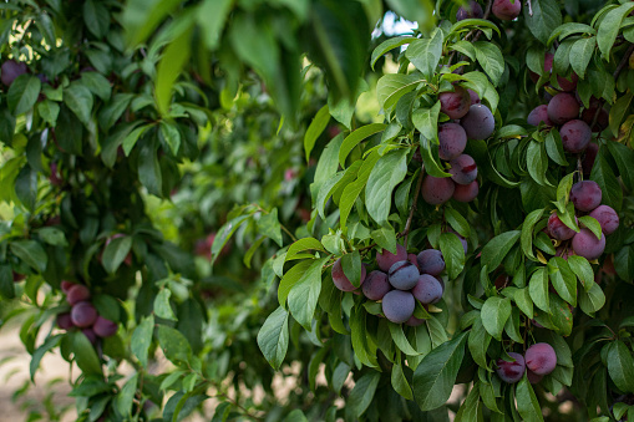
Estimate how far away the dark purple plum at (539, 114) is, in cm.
84.1
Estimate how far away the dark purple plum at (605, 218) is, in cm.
73.2
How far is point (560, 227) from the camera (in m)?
0.700
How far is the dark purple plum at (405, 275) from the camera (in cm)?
67.5
